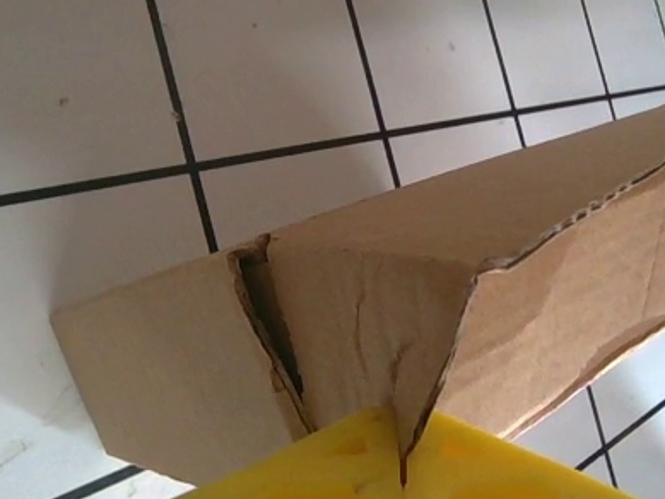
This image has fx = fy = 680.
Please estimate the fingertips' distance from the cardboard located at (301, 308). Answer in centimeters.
That's about 2.5 centimeters.

